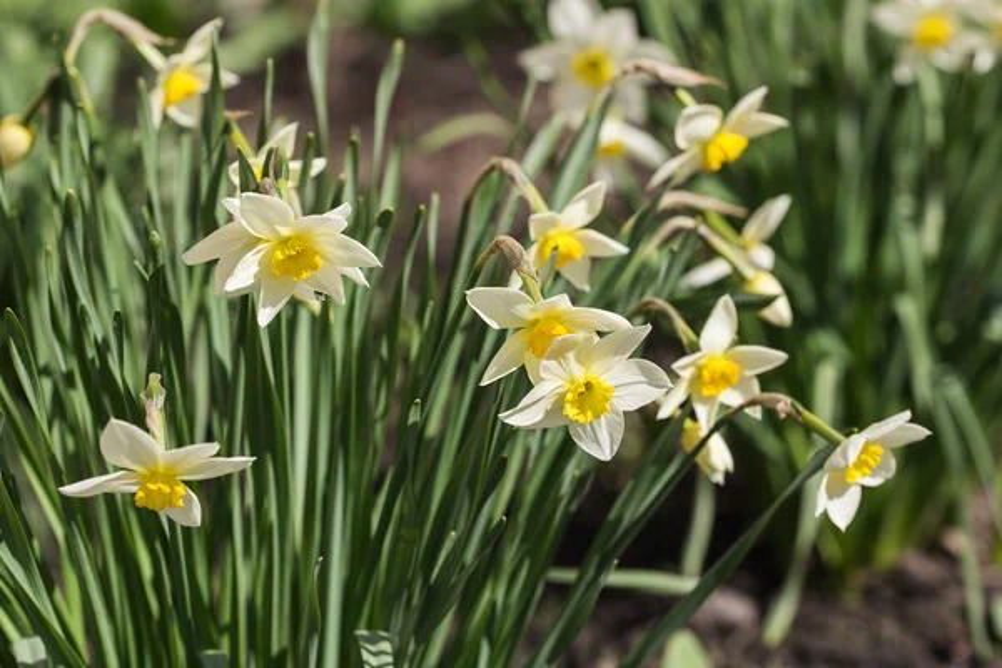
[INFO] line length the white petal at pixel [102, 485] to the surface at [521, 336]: 16 cm
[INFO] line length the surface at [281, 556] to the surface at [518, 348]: 17 cm
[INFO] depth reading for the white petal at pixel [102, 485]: 68 cm
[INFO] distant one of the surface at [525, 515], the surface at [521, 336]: the surface at [525, 515]
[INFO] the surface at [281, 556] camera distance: 80 cm
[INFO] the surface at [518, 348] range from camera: 71 cm
